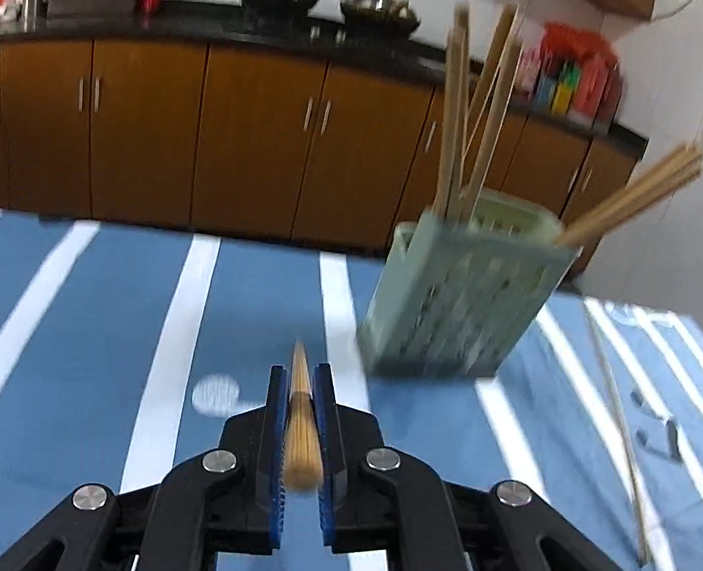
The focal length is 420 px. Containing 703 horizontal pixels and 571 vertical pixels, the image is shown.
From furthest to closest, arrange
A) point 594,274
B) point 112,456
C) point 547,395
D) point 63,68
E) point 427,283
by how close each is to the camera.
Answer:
point 594,274, point 63,68, point 547,395, point 427,283, point 112,456

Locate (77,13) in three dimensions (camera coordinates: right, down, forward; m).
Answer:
(-1.103, -1.139, 1.200)

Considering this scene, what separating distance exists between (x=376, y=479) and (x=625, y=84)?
94.18 inches

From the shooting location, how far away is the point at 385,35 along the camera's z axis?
137.6 cm

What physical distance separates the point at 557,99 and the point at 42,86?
7.145ft

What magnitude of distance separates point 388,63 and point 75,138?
1073mm

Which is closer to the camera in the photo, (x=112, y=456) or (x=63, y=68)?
(x=112, y=456)

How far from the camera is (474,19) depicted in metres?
1.659

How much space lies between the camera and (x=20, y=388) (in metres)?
0.211

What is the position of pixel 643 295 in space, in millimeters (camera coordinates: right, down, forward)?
(1376, 59, 1629)

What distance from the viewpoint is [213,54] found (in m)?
1.091

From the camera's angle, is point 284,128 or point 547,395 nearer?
point 547,395

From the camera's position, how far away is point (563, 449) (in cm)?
31.0

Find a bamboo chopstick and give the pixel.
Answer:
(302, 430)

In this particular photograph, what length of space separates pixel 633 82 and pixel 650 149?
385 millimetres

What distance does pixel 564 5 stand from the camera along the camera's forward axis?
1652 millimetres

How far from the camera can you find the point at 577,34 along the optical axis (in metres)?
1.636

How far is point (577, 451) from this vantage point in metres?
0.311

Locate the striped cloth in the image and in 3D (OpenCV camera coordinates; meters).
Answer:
(29, 375), at (-0.217, 0.065, 0.222)
